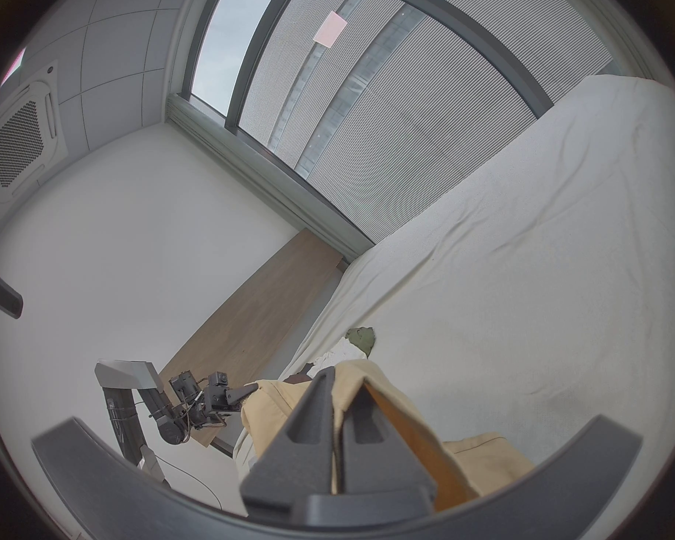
Input: What's the range from the camera to point (487, 269), in centimetres?
Output: roughly 33.5 cm
Input: the depth at point (229, 265), in centimetres?
Output: roughly 112.2 cm
Input: Camera-wise, point (181, 354) or point (376, 357), which is closer?
Output: point (376, 357)
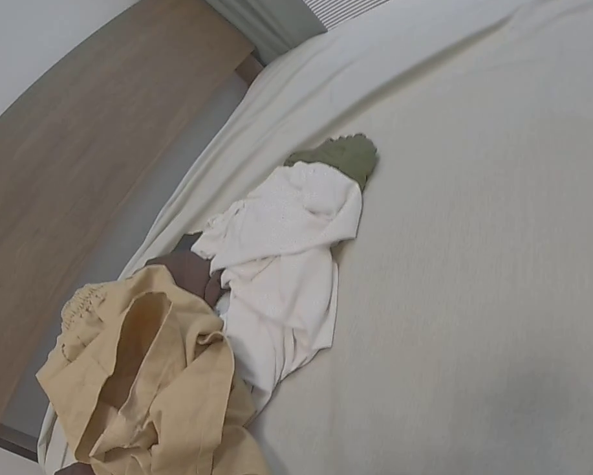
Input: What's the range from the camera to point (527, 433), in centimetres?
Output: roughly 14.2 cm
Input: the depth at point (148, 455), in centimetres?
Output: roughly 21.8 cm
Input: Camera-wise, point (328, 98) or point (567, 362), which is closer?
Output: point (567, 362)
